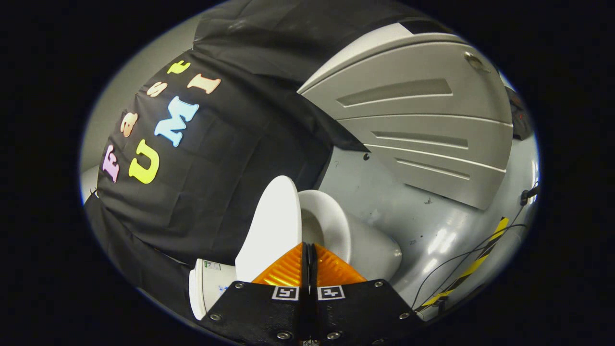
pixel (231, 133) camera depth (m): 0.96
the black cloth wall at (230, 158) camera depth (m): 0.97
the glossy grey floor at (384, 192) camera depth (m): 0.66
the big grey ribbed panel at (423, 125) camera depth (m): 0.17
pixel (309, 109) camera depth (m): 1.02
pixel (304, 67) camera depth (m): 0.69
